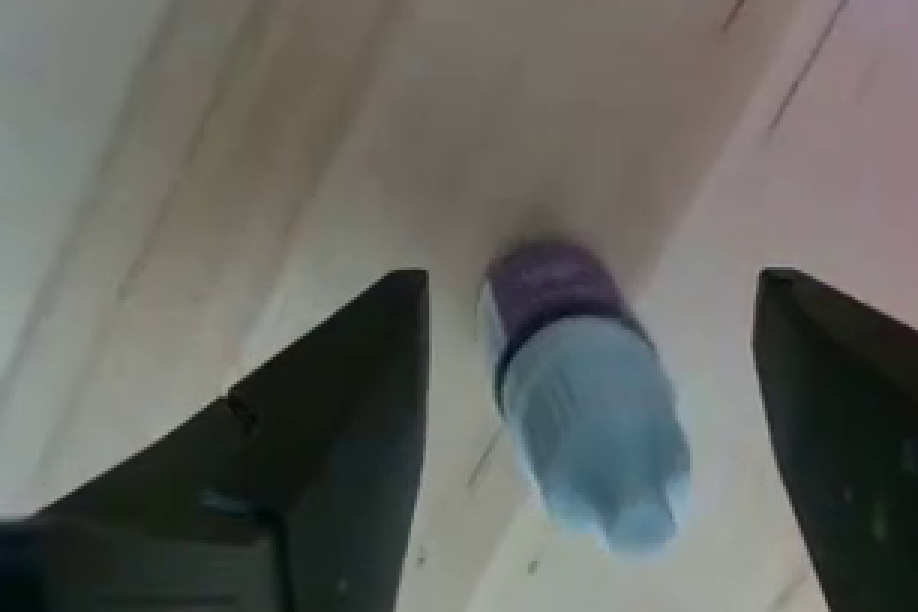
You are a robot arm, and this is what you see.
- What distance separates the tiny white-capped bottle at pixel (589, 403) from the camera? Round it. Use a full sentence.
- The estimated depth of the tiny white-capped bottle at pixel (589, 403) from the camera is 0.10 m.
